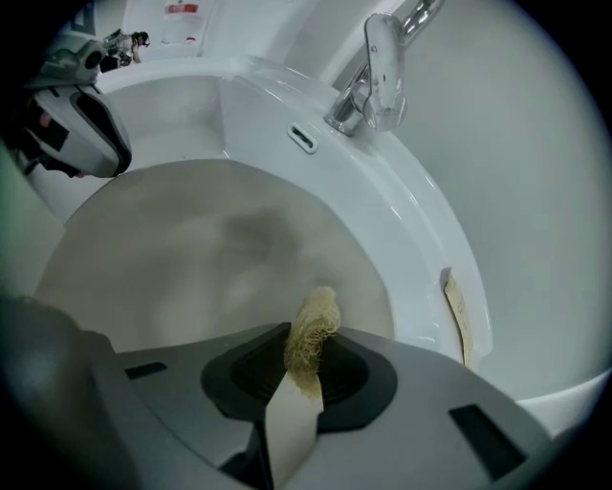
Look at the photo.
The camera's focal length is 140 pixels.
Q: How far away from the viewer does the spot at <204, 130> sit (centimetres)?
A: The spot at <204, 130> appears at a camera distance of 21.4 centimetres.
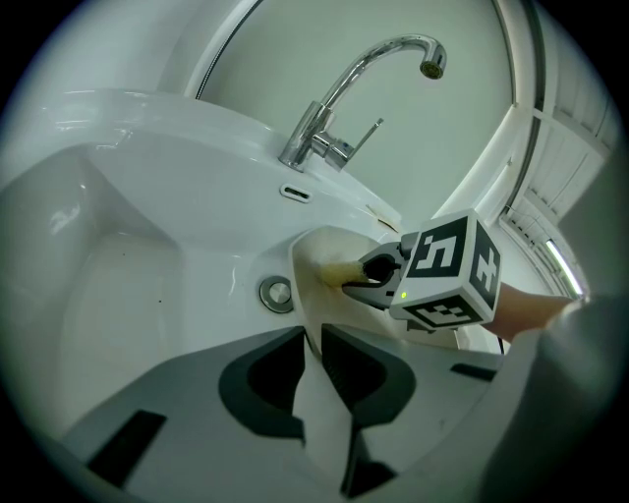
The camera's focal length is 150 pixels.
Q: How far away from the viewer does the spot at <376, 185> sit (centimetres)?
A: The spot at <376, 185> appears at a camera distance of 59.0 centimetres.
